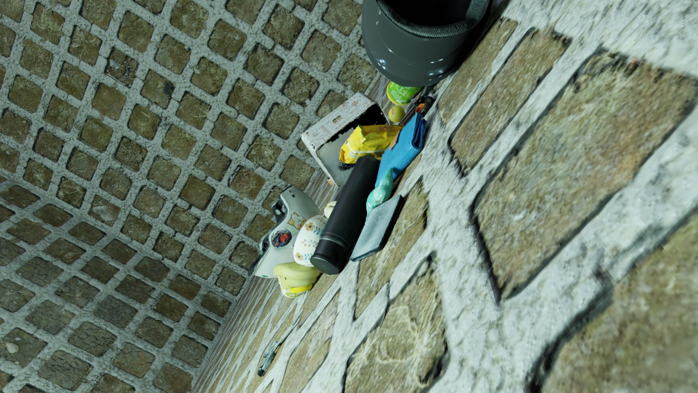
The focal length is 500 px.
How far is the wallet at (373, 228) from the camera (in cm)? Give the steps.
Edges: (400, 195), (350, 260)
Actual size across the line of sight ≈ 13.1 cm
Size in the image = √((400 − 350)² + (260 − 195)²) = 82 px
Distance = focal length × actual size / size in the image = 500 × 13.1 / 82 = 79.9 cm
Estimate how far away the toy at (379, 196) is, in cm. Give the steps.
Edges: (391, 168), (366, 218)
Actual size across the line of sight ≈ 10.3 cm
Size in the image = √((391 − 366)² + (218 − 168)²) = 56 px
Distance = focal length × actual size / size in the image = 500 × 10.3 / 56 = 92.0 cm
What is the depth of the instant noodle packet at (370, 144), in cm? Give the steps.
Edges: (339, 159), (402, 126)
Actual size across the line of sight ≈ 14.8 cm
Size in the image = √((402 − 339)² + (159 − 126)²) = 71 px
Distance = focal length × actual size / size in the image = 500 × 14.8 / 71 = 104.2 cm
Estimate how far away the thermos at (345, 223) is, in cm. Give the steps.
Edges: (372, 156), (324, 273)
Actual size across the line of sight ≈ 24.8 cm
Size in the image = √((372 − 324)² + (273 − 156)²) = 126 px
Distance = focal length × actual size / size in the image = 500 × 24.8 / 126 = 98.4 cm
